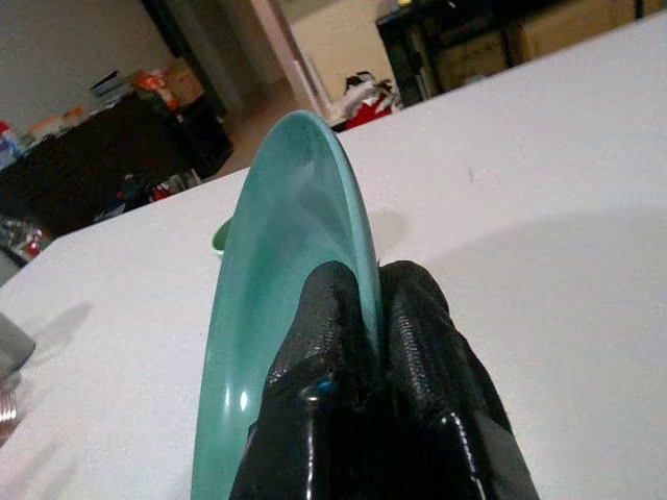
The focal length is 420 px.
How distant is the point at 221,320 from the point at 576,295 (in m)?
0.208

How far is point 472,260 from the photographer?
0.316 meters

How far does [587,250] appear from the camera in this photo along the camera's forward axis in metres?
0.276

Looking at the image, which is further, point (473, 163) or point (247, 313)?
point (473, 163)

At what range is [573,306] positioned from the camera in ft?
0.807

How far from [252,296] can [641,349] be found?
0.645ft

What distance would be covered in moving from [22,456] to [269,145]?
15.13 inches

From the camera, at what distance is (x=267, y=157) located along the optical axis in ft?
0.561

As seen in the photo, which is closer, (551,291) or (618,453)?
(618,453)

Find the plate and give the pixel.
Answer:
[282,313]

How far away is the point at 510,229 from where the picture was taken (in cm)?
32.5

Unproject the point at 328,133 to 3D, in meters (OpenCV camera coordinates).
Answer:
(-0.001, -0.032, 0.117)

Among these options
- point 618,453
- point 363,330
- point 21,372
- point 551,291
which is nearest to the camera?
point 363,330

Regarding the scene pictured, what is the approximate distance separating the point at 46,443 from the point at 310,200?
1.197 ft

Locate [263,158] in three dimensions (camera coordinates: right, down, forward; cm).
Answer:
(-2.9, -3.7, 17.3)

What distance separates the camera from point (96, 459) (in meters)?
0.321

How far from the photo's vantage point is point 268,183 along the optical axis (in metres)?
0.184

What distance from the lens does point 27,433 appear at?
392 millimetres
